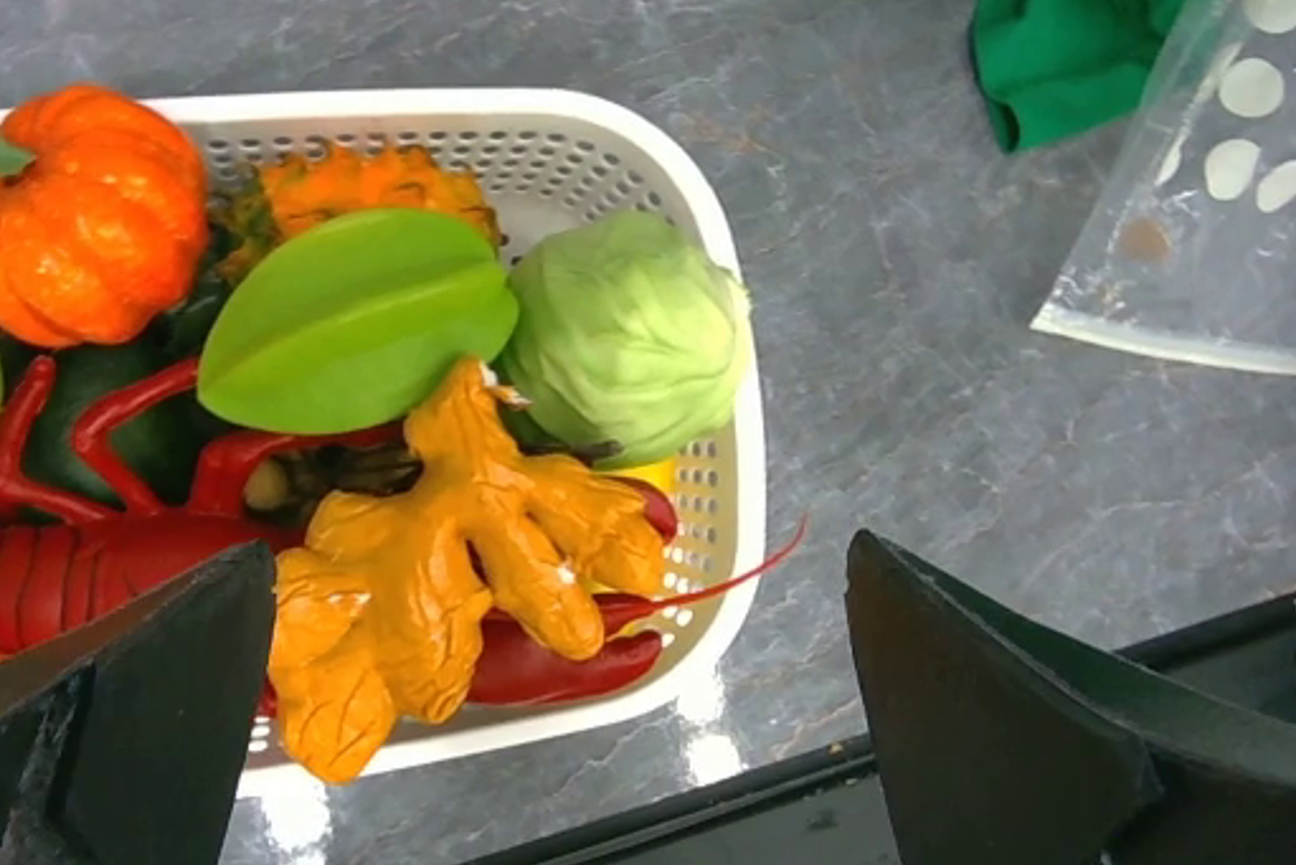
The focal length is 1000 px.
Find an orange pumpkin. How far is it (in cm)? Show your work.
Location: (72, 216)
Opposite edges: (18, 339), (135, 103)
Span in the image = sqrt((135 - 18)^2 + (339 - 103)^2) = 263 px
True span ≈ 8.0 cm
Distance = focal length * true span / span in the image = 1000 * 8.0 / 263 = 30.4 cm
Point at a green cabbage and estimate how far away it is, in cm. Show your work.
Location: (625, 338)
Opposite edges: (582, 226), (667, 457)
Span in the image = sqrt((667 - 582)^2 + (457 - 226)^2) = 246 px
True span ≈ 8.3 cm
Distance = focal length * true span / span in the image = 1000 * 8.3 / 246 = 33.7 cm
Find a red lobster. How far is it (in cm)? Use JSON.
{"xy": [21, 572], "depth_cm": 30.9}
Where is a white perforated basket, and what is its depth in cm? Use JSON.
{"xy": [579, 153], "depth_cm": 40.0}
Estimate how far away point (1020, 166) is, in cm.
51.9
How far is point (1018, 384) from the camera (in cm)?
51.7
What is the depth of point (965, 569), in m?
0.508
